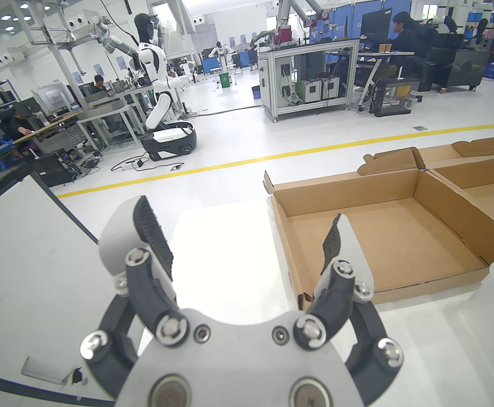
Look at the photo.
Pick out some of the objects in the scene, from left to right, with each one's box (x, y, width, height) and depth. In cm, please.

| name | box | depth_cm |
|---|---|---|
| white desk | [89, 85, 64, 38] | 279.3 |
| white humanoid robot | [134, 13, 62, 148] | 231.7 |
| white desk | [170, 200, 324, 207] | 34.9 |
| white humanoid robot | [209, 41, 25, 26] | 559.4 |
| green trash bin | [219, 72, 11, 16] | 555.2 |
| black armchair | [232, 54, 11, 20] | 563.1 |
| blue trash bin | [252, 86, 9, 13] | 403.3 |
| metal frame workbench | [258, 39, 101, 83] | 234.4 |
| open cardboard box | [264, 168, 230, 141] | 31.8 |
| blue partition panel | [331, 5, 21, 33] | 242.3 |
| white desk | [358, 51, 56, 57] | 224.3 |
| black computer monitor | [360, 8, 32, 34] | 202.7 |

